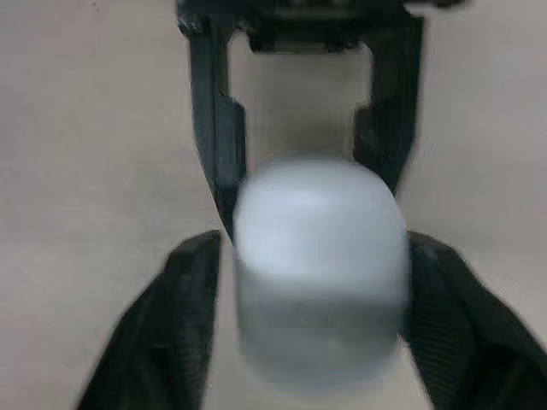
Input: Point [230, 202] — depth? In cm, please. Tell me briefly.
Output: Looking through the camera, point [230, 202] is about 10.1 centimeters away.
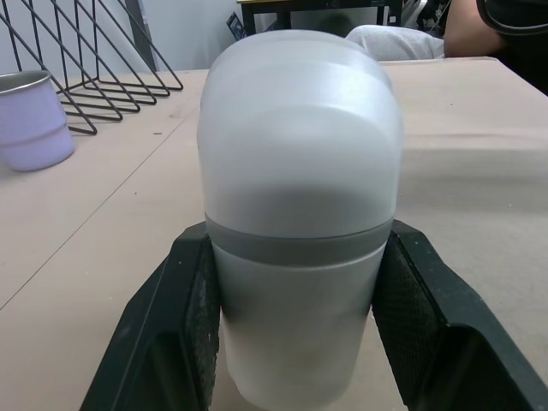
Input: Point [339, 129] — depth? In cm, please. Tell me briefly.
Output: Looking through the camera, point [339, 129] is about 6.1 centimeters away.
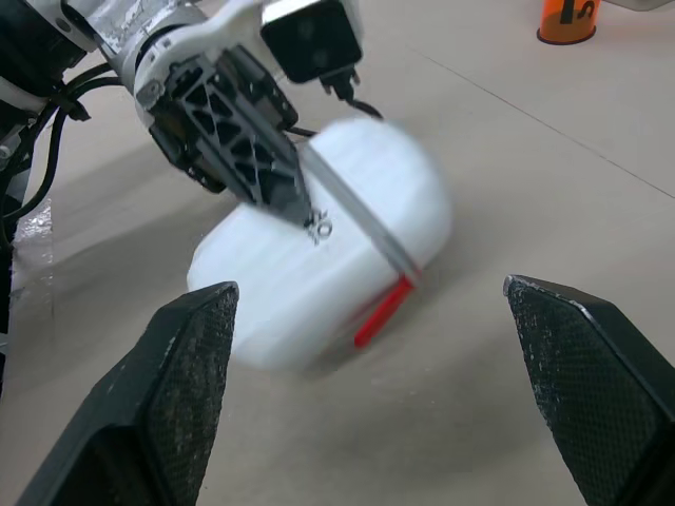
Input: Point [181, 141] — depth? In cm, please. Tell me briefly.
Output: Looking through the camera, point [181, 141] is about 18.3 centimeters away.
